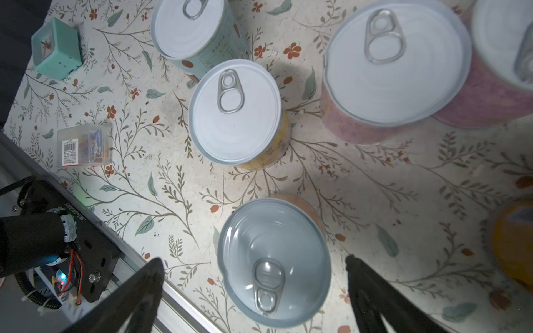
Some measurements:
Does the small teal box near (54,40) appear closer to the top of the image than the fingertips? Yes.
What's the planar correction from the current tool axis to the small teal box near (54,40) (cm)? Left by 28.6 centimetres; up by 11.3 centimetres.
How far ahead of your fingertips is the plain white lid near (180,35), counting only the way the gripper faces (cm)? About 12.8 centimetres.
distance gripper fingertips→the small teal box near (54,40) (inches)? About 15.7 inches.
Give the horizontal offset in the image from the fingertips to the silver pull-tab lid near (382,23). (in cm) Right by 7.9 centimetres.
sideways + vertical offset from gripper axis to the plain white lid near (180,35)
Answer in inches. Left by 2.5 inches; up by 4.2 inches.
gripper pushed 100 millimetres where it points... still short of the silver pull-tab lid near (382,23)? No.
